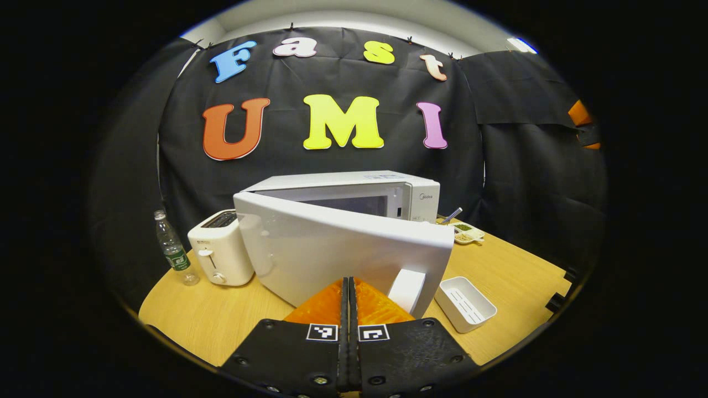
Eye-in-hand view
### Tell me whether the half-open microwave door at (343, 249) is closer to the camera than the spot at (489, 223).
Yes

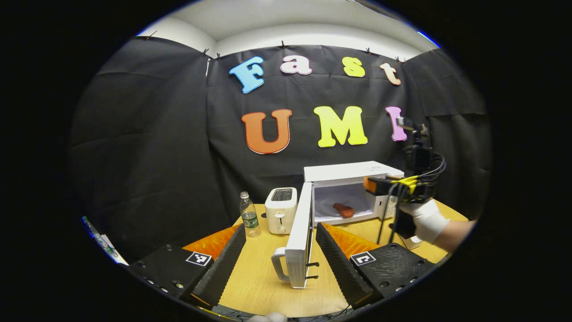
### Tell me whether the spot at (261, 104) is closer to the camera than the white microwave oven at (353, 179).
No

